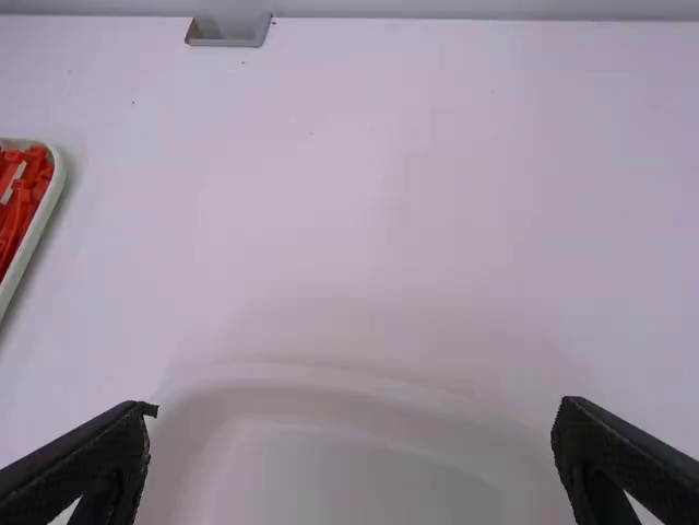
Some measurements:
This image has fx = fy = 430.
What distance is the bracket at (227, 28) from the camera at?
34 cm
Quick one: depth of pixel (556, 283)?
22 cm
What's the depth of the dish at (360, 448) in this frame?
20 cm
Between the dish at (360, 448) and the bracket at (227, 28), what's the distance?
33 cm
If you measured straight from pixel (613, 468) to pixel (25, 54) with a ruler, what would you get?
46 cm
